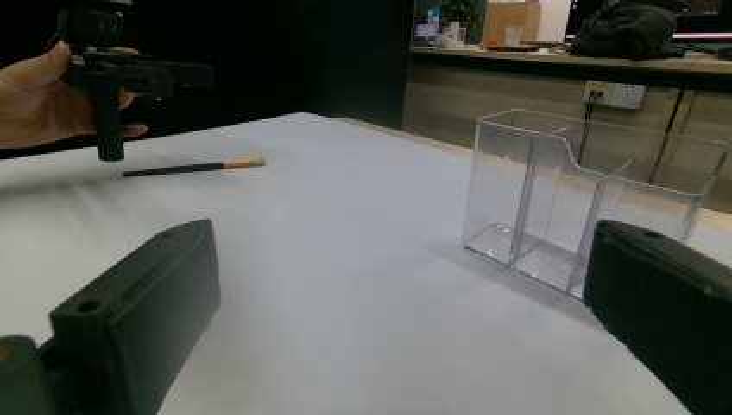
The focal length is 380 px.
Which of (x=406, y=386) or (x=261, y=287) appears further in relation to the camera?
(x=261, y=287)

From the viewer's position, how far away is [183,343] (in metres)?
0.067

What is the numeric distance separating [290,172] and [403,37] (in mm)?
1214

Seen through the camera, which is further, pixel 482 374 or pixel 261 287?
pixel 261 287

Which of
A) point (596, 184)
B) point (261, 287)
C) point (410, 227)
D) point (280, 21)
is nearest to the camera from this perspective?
point (596, 184)

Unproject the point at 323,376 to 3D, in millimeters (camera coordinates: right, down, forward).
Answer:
(-21, 83, 184)

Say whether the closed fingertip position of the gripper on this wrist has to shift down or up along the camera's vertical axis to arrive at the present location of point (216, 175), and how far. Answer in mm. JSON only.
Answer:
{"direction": "up", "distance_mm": 42}

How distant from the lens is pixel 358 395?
175 millimetres

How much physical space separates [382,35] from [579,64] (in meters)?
0.695

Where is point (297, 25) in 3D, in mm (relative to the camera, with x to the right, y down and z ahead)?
(-214, -574, 1182)

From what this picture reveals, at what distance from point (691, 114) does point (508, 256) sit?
4.329ft

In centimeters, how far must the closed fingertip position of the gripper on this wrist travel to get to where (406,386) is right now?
10.4

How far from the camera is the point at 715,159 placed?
0.685ft

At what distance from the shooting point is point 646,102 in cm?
122.4

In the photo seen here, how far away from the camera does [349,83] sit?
1.358m

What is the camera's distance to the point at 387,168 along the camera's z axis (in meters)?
0.460

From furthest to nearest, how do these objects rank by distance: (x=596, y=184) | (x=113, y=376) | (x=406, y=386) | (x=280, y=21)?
(x=280, y=21), (x=596, y=184), (x=406, y=386), (x=113, y=376)

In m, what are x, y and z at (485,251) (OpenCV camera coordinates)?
(0.090, 0.033, 0.280)

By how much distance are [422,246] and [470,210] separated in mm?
47

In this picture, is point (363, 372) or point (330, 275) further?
point (330, 275)

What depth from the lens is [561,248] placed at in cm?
23.4

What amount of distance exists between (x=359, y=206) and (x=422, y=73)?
5.194 feet

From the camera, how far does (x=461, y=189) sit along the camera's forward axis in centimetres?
40.3

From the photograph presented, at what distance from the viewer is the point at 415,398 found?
17.4cm

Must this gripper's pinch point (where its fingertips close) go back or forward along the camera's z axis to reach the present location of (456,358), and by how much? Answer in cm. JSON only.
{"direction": "forward", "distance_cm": 8.3}

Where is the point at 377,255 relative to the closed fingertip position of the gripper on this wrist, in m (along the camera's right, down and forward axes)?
(0.000, 0.030, 0.172)

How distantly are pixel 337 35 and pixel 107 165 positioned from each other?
1007mm
